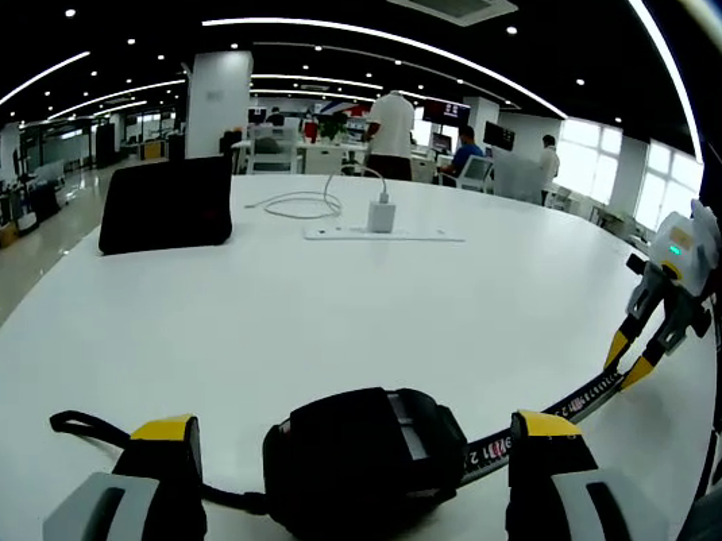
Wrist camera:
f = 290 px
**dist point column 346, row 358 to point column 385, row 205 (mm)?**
301mm

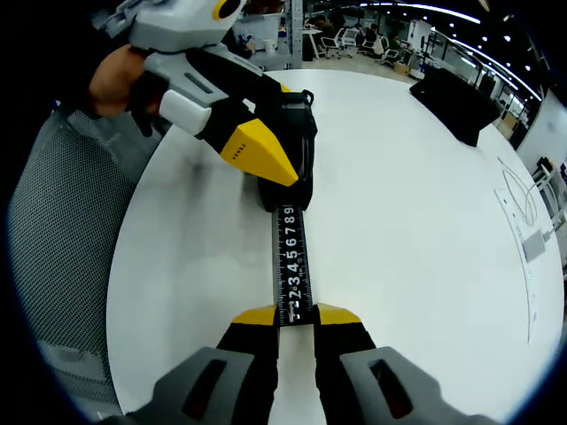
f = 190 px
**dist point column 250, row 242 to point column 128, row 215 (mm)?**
172mm

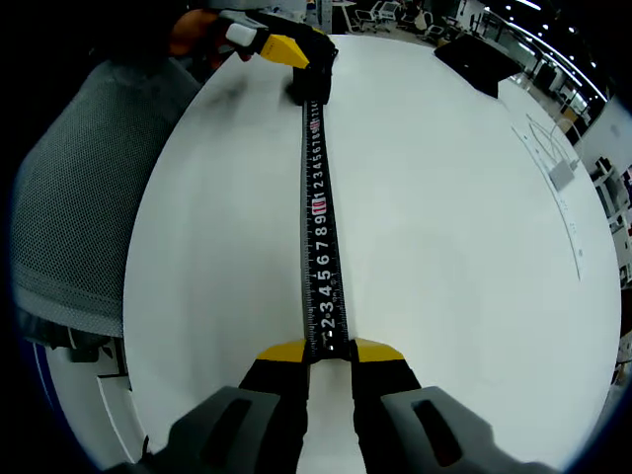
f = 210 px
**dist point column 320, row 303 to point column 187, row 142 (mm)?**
247mm

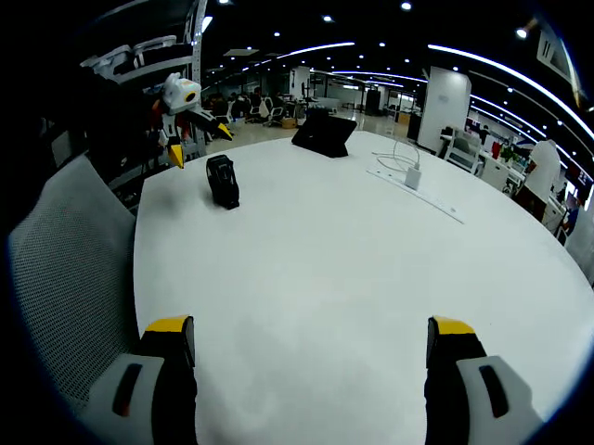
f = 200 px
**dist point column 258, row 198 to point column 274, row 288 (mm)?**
209mm

